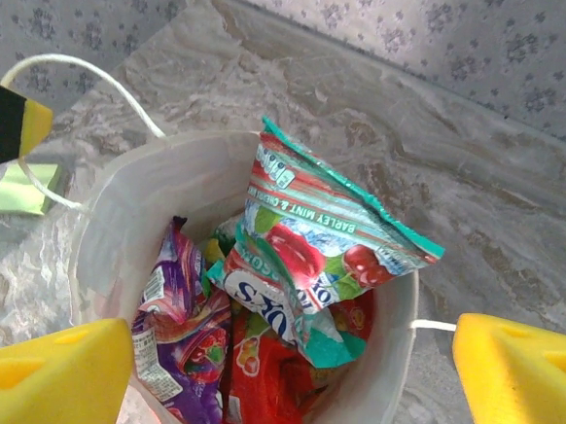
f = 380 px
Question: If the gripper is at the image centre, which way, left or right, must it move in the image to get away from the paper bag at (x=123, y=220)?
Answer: Right.

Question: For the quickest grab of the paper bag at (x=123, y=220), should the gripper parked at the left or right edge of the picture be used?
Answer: Left.

